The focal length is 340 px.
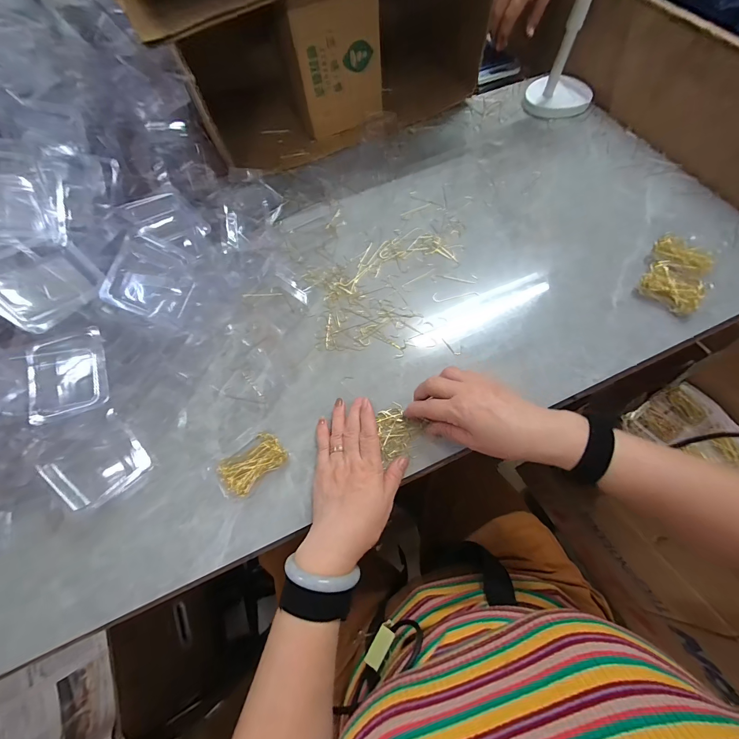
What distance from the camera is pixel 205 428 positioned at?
0.409m

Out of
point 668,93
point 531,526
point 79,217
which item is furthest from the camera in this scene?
point 668,93

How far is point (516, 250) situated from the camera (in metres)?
0.509

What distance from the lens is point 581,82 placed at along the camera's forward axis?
0.674 m

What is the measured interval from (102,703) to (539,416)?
0.852m

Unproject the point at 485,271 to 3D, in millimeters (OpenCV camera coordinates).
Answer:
(171, -145, 496)

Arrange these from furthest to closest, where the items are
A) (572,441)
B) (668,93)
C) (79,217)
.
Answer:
(668,93)
(79,217)
(572,441)

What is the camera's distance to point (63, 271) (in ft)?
1.242

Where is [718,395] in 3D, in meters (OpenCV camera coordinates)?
(0.693, 0.052, 0.660)

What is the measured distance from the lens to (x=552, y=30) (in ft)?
2.313

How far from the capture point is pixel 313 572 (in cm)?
29.6

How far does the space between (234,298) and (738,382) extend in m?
0.890

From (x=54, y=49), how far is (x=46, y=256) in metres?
0.292

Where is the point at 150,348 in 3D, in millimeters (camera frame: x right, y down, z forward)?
(-287, -28, 444)

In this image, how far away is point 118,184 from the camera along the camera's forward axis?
1.525ft

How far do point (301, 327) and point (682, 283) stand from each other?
0.515 m

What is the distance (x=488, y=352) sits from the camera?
42.5 cm

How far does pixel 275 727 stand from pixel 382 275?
480mm

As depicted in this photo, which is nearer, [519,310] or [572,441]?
[572,441]

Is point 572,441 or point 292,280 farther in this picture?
point 292,280

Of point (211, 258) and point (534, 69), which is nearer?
point (211, 258)

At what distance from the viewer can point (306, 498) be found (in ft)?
1.201

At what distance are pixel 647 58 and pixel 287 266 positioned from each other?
73.4cm
